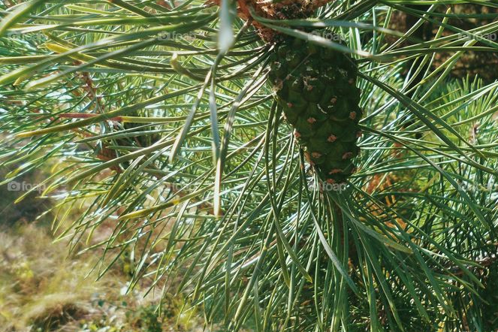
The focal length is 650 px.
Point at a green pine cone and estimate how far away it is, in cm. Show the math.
Position in the image: (319, 103)
Opposite edges: (295, 38), (345, 179)
Size in pixels = √((345 − 295)² + (179 − 38)²) = 150 px
Physical size ≈ 5.2 cm
Distance = focal length × physical size / size in pixels = 650 × 5.2 / 150 = 22.5 cm
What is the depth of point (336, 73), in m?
0.223
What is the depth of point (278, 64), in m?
0.223
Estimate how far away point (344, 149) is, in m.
0.240
